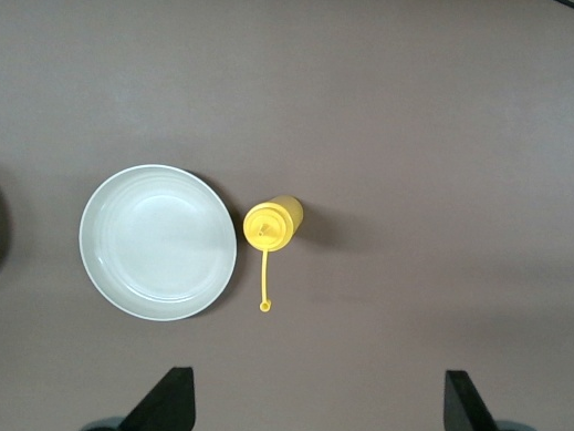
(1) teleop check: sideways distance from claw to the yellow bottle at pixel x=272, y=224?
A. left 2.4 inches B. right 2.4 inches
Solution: A
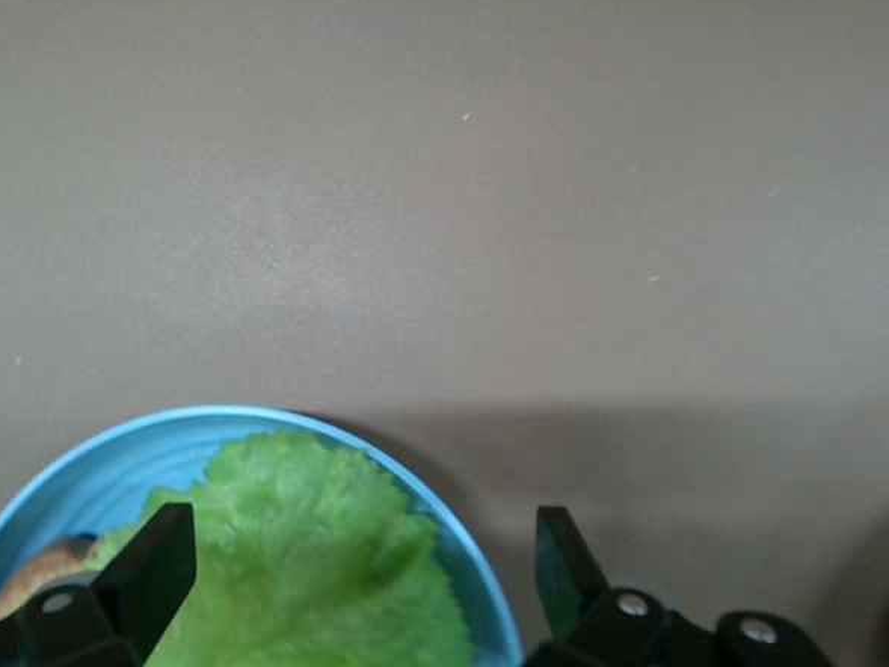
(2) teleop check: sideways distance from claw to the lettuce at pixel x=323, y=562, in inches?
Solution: Left 0.6 inches
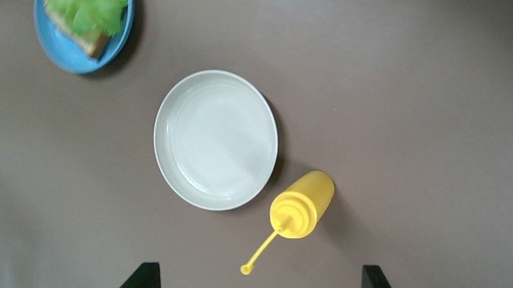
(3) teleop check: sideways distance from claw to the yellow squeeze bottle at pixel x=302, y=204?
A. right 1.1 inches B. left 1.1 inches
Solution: A
